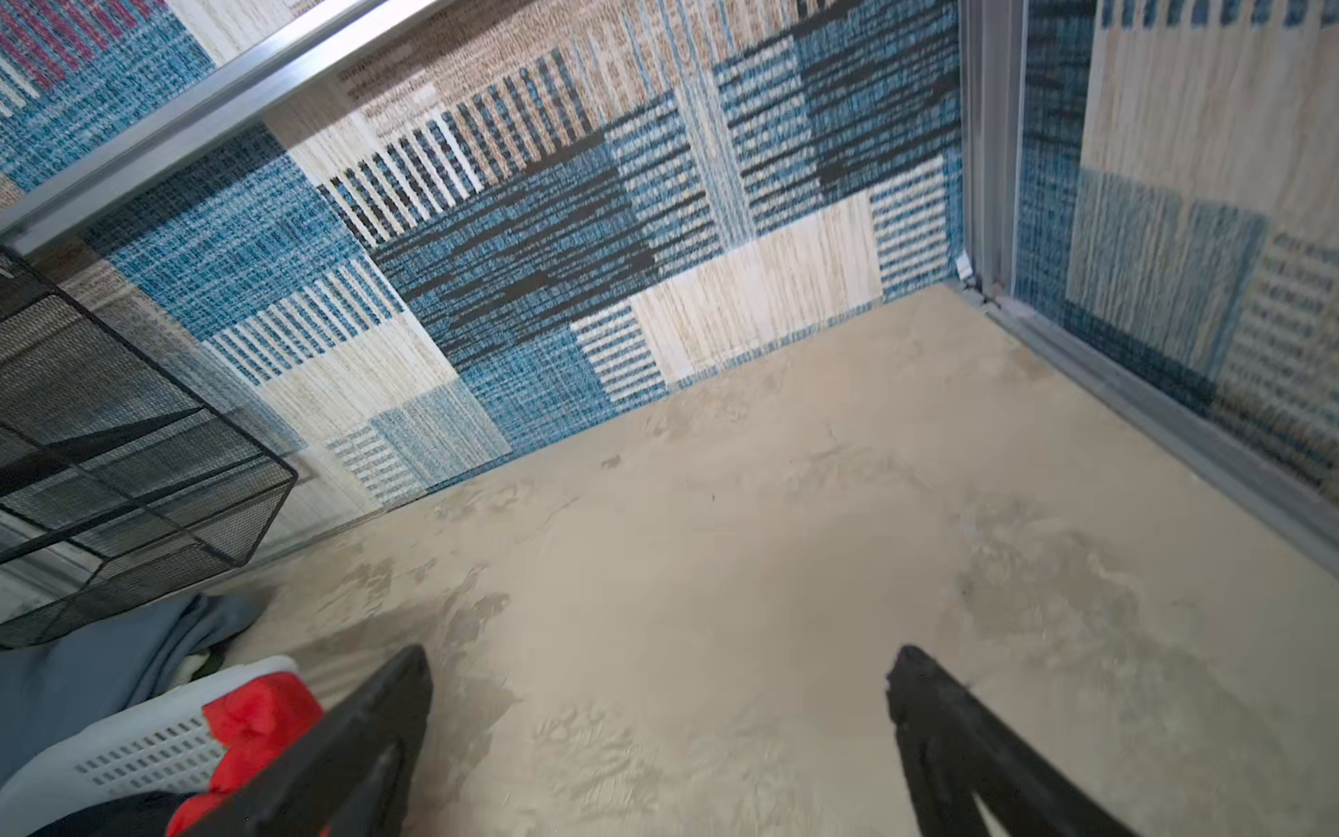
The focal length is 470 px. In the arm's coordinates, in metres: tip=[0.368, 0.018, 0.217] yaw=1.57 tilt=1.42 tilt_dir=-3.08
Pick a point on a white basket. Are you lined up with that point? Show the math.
White basket: at (150, 748)
Spot straight below the gripper: below the image
Error right in the image ≈ -0.427 m
Error up in the image ≈ 0.092 m
Image right, in the arm's axes = (cos(yaw), sin(yaw)) = (cos(1.57), sin(1.57)) = (0.001, 1.000)
Image up, in the arm's axes = (-sin(yaw), cos(yaw)) = (-1.000, 0.001)
Move = error right · image right + error up · image up = -0.427 · (0.001, 1.000) + 0.092 · (-1.000, 0.001) = (-0.092, -0.427) m
Goal = tip + move = (0.368, 0.018) + (-0.092, -0.427) = (0.276, -0.409) m
Distance to move = √((-0.092)² + (-0.427)²) = 0.437 m
Lined up (within 0.02 m)? 0.437 ≥ 0.02, so no
